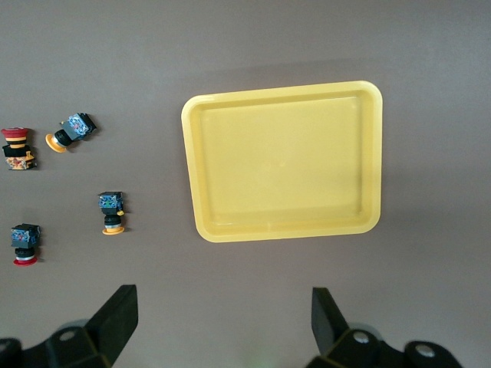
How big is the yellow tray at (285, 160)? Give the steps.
Real size ≈ 33.3 cm
Edge pixels: (189, 170), (381, 155)
Apparent size = √((381 − 189)² + (170 − 155)²) = 193 px
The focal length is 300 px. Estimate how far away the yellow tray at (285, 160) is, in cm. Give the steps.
Distance from the camera = focal length × real size / apparent size = 300 × 33.3 / 193 = 51.8 cm
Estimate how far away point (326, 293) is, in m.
0.14
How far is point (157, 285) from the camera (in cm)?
61.2
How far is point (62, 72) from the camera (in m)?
0.52
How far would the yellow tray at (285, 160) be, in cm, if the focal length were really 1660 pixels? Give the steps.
Distance from the camera = focal length × real size / apparent size = 1660 × 33.3 / 193 = 286.4 cm
